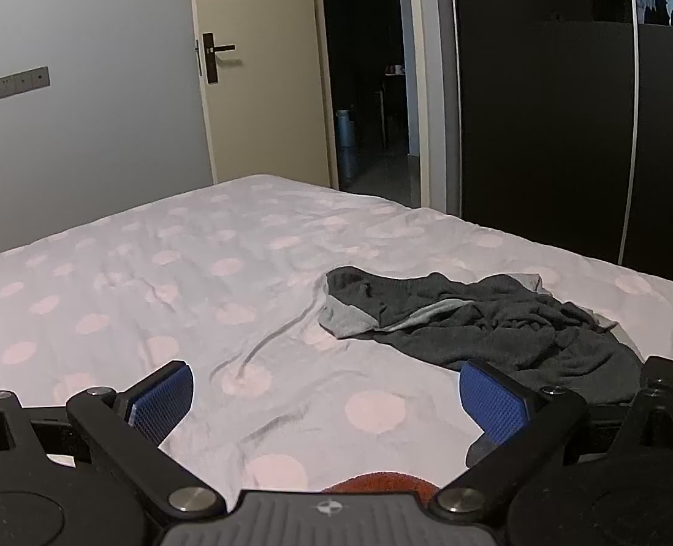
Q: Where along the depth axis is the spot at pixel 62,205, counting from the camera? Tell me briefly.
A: Approximately 1.82 metres.
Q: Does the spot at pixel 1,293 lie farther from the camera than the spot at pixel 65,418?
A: yes
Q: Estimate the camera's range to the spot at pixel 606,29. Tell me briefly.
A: 1.28 metres, roughly.
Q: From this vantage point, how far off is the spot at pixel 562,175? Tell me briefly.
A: Approximately 1.67 metres.
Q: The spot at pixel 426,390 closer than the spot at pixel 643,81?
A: yes
